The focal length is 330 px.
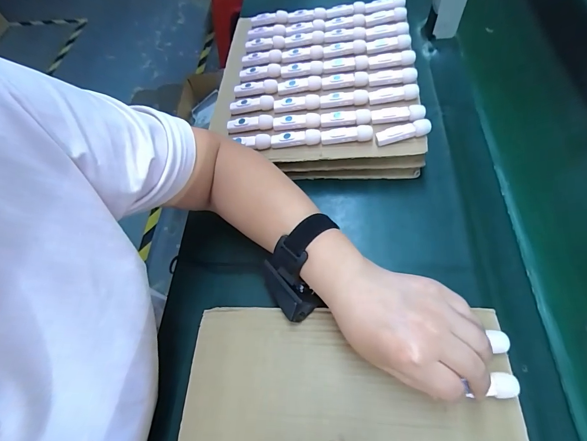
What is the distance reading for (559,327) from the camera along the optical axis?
334mm

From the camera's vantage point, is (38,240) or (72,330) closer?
(38,240)

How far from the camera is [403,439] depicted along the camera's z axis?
278 mm

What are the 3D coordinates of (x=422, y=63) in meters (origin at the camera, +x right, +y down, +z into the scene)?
(0.216, -0.262, 0.548)

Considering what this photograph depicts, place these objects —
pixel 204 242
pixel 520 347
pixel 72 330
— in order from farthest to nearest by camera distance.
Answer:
pixel 204 242
pixel 520 347
pixel 72 330

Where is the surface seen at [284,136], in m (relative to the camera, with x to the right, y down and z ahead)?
(-0.011, -0.109, 0.428)

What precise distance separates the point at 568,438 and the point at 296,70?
0.522m

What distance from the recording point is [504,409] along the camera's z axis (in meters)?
0.273

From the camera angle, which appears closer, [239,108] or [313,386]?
[313,386]

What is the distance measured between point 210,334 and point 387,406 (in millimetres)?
184

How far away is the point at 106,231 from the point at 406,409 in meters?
0.287

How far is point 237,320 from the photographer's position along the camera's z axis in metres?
0.349

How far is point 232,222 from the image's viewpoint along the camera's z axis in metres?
0.366

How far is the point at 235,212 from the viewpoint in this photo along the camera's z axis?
1.130 feet

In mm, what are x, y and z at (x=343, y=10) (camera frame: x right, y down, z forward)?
(83, -350, 548)

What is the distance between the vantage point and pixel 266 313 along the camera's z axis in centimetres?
35.1

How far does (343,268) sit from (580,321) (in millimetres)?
262

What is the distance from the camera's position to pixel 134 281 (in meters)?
0.264

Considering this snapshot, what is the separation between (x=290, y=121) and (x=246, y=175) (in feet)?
0.486

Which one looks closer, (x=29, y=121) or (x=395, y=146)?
(x=29, y=121)

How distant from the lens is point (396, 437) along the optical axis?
0.280 metres

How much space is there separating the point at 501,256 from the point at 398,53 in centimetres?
31.2

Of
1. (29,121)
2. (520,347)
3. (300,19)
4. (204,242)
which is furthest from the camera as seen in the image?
(300,19)
